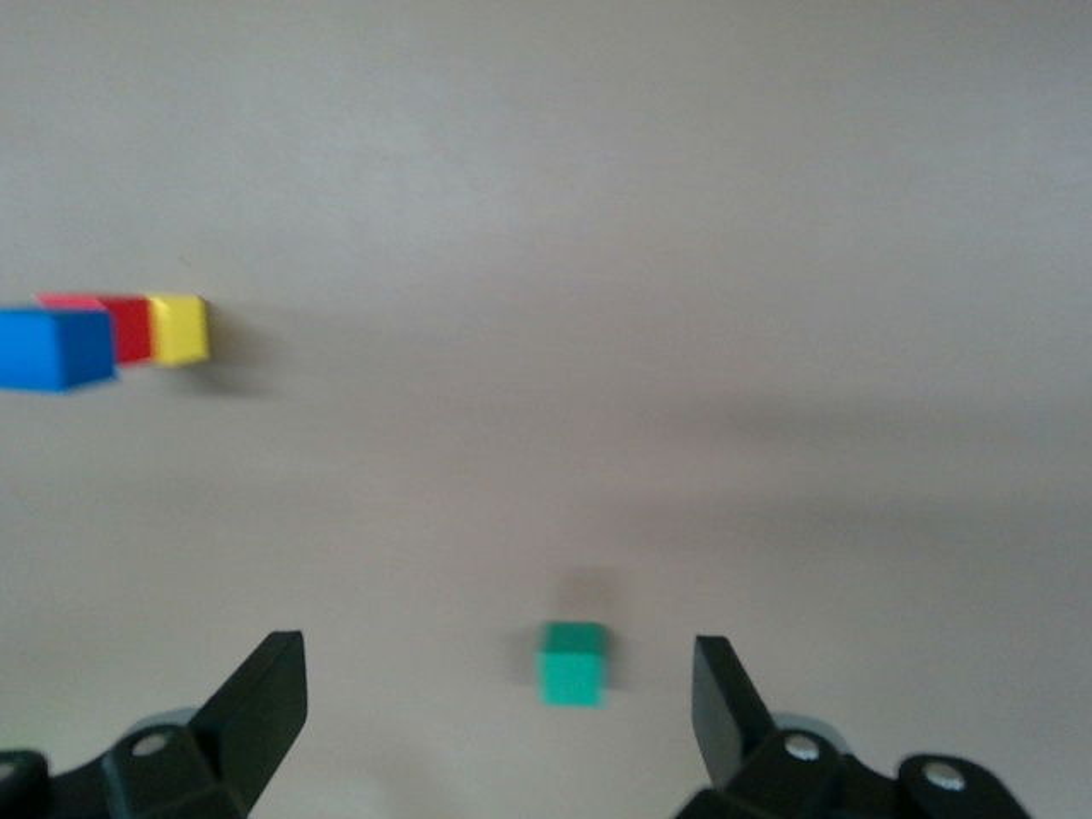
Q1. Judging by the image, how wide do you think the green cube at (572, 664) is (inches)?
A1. The physical width of the green cube at (572, 664) comes out to 2 inches.

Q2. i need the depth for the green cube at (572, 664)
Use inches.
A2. Along the camera's viewing axis, the green cube at (572, 664) is 20 inches out.

